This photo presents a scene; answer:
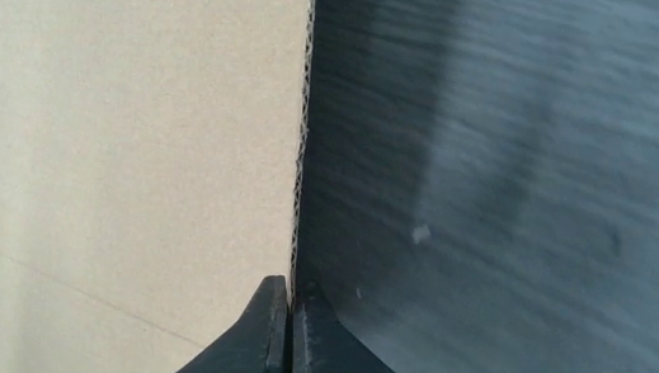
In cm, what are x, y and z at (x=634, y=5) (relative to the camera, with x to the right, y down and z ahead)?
(7.1, -4.2, 13.5)

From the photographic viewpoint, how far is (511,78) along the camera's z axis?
149 mm

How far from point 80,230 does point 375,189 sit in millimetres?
146

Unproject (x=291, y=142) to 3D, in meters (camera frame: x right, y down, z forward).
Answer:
(-0.013, -0.014, 0.181)

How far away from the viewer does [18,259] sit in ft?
0.879

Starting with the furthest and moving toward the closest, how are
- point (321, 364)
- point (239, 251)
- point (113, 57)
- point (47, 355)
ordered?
point (47, 355)
point (113, 57)
point (239, 251)
point (321, 364)

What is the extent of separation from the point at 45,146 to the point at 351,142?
0.526ft

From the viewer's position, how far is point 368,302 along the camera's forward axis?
0.557 ft

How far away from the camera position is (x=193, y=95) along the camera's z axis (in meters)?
0.202

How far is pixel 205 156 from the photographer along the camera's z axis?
20.0cm

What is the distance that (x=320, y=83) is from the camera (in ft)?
0.591

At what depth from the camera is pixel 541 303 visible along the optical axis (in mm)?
144

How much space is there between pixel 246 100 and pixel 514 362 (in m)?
0.117

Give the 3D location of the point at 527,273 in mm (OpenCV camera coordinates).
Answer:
(52, 23, 146)

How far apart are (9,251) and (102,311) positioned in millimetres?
78

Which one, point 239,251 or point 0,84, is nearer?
point 239,251

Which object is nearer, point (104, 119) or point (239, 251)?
point (239, 251)

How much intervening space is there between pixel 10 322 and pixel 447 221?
9.46 inches

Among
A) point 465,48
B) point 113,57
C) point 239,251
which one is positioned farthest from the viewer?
point 113,57

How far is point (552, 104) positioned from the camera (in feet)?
0.473

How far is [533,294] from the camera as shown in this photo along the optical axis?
0.476 feet

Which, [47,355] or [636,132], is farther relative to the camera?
[47,355]
